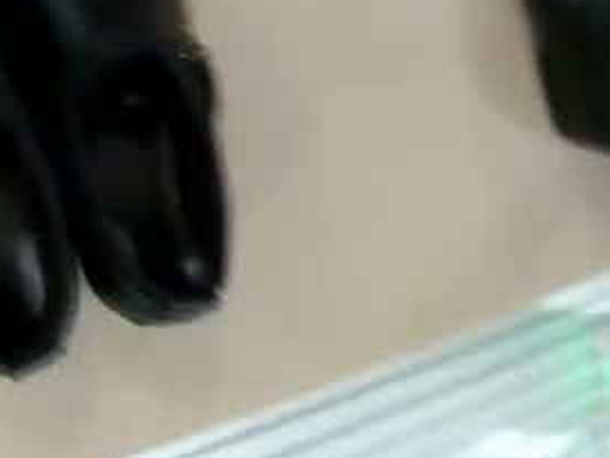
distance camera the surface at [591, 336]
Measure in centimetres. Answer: 75.9
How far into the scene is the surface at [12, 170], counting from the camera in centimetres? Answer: 30.2
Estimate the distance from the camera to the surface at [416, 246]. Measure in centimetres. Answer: 49.2
